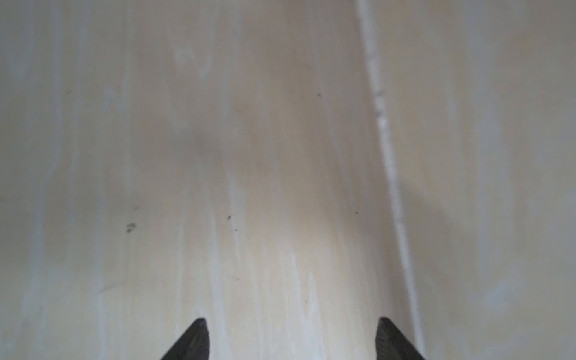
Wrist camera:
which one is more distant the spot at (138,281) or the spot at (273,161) spot at (273,161)
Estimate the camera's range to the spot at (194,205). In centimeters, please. 18.5
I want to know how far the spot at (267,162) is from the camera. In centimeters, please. 21.3
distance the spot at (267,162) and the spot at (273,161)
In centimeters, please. 0.5
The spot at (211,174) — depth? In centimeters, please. 19.1
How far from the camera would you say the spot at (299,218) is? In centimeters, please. 22.6
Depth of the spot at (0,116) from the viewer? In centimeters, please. 14.2
